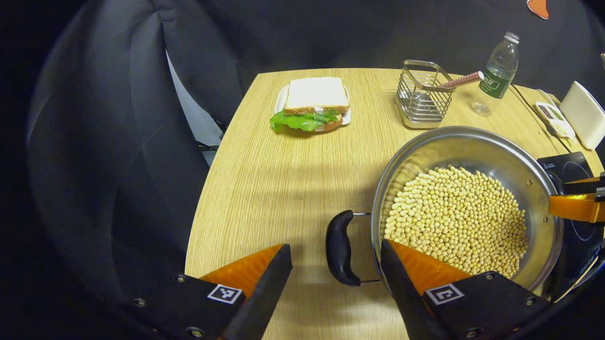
<question>Which one is more in the foreground, the steel pot at (468, 146) or pixel (374, 38)?
[A] pixel (374, 38)
[B] the steel pot at (468, 146)</question>
<answer>B</answer>
<question>Which one is more in the foreground, pixel (392, 119) or pixel (287, 187)?
[A] pixel (287, 187)
[B] pixel (392, 119)</question>
<answer>A</answer>
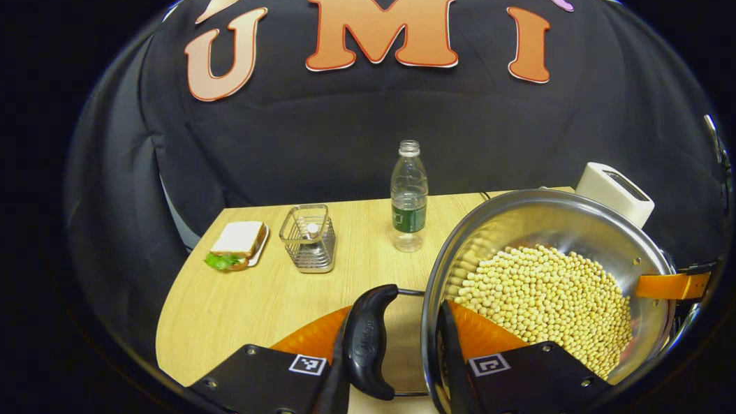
<question>Which one is more in the foreground, the pot at (542, 225) or pixel (526, 147)?
[A] pixel (526, 147)
[B] the pot at (542, 225)</question>
<answer>B</answer>
<question>Which one is more in the foreground, pixel (341, 49) or pixel (360, 136)?
[A] pixel (341, 49)
[B] pixel (360, 136)</question>
<answer>A</answer>
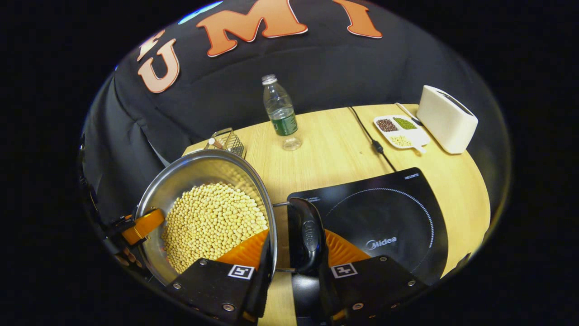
<question>Which one is more in the foreground, the divided dish at (400, 129) or the pot at (195, 170)?
[A] the pot
[B] the divided dish</question>
<answer>A</answer>
<question>Which one is more in the foreground, pixel (182, 179) or the black induction cooktop at (389, 213)?
[A] the black induction cooktop at (389, 213)
[B] pixel (182, 179)</question>
<answer>A</answer>
